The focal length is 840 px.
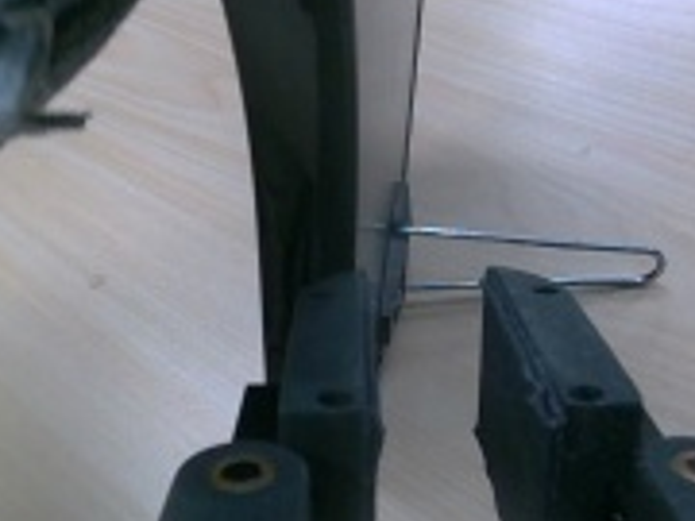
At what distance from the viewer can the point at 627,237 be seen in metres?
0.242

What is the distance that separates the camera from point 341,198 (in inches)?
3.81

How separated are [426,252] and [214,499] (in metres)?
0.195

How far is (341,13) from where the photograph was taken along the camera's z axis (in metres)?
0.084

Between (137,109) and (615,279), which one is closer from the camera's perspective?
(615,279)

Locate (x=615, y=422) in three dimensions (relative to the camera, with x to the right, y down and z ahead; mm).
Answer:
(24, 15, 74)

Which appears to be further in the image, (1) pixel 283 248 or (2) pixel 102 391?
(2) pixel 102 391

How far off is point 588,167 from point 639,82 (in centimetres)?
4.9

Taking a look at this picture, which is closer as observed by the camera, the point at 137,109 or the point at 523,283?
the point at 523,283

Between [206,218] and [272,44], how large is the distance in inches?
7.97

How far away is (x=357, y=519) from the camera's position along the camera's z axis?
0.240ft

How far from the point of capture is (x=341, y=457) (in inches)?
2.82

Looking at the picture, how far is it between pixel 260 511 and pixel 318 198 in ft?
0.142

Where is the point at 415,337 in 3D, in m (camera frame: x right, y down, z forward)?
(0.019, 0.021, 0.230)

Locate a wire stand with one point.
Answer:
(561, 245)

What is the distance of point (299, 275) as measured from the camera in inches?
4.02

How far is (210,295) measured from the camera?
0.256 metres

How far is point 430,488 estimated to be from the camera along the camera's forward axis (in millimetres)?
196
